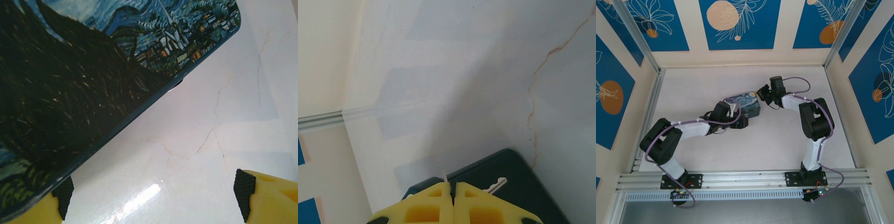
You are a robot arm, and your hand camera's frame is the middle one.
The camera is separated from the key @ x=497, y=183 by 12.6 cm.
The 3D distance between the key @ x=497, y=183 and the painted tin @ x=533, y=204 comes to 2.5 cm.
The range from the camera to the painted tin @ x=533, y=204 is 12.4 cm.
The range from the camera to the point at x=435, y=196 is 7.7 cm.
The point at x=531, y=22 and the point at x=398, y=64 sit about 18.9 cm from each other.
In the comparison between the point at x=531, y=22 and the point at x=398, y=64, the closer to the camera is the point at x=531, y=22.
The camera sees the point at x=548, y=156 at a depth of 12.7 cm.
